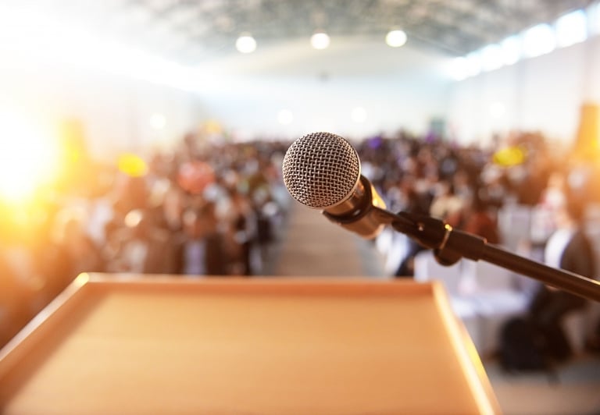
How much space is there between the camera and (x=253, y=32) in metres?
18.8

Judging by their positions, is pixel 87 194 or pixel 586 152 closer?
pixel 87 194

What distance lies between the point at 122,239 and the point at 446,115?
65.8 ft

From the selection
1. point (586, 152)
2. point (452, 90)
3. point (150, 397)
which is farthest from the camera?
point (452, 90)

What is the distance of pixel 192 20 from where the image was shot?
15.5 meters

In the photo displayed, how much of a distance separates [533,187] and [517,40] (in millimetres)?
9966

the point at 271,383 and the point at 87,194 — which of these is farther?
the point at 87,194

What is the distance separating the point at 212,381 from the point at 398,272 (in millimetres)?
3752

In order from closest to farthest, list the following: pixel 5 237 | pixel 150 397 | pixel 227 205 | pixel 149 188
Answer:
1. pixel 150 397
2. pixel 5 237
3. pixel 227 205
4. pixel 149 188

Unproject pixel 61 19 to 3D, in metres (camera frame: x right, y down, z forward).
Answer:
(-4.73, -3.74, 9.71)

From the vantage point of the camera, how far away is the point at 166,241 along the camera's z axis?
3.67m

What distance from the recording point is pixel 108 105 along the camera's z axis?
12.6 meters

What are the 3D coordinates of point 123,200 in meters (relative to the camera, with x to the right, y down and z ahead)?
(-1.76, -0.07, 4.86)

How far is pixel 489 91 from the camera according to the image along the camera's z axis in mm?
16969

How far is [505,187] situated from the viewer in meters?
6.74

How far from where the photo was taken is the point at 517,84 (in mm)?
14227

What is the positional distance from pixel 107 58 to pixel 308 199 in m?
13.6

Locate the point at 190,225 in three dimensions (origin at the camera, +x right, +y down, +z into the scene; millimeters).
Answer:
(-876, 140, 3906)

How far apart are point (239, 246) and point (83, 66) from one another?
843cm

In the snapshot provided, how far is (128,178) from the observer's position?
5.09m

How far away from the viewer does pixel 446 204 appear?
5211 millimetres

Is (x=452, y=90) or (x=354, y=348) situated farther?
(x=452, y=90)

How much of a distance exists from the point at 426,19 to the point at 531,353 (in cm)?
1583
